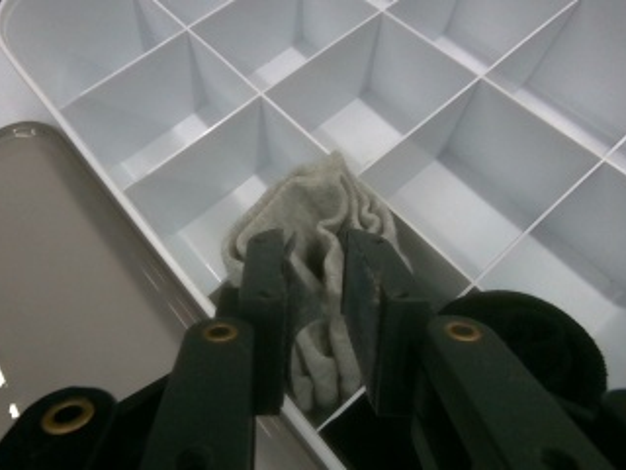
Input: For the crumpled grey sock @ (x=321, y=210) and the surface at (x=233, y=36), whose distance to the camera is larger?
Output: The more distant is the surface at (x=233, y=36).
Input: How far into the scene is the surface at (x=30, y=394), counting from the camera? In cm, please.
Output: Around 19.2 centimetres.
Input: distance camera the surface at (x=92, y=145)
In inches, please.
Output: Roughly 8.8 inches from the viewpoint.
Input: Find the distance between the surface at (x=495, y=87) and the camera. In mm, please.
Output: Around 196 millimetres.
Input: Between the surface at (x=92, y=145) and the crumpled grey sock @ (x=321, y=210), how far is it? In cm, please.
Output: It comes to 14.8 centimetres.
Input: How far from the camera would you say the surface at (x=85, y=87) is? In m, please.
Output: 0.249 metres or so.
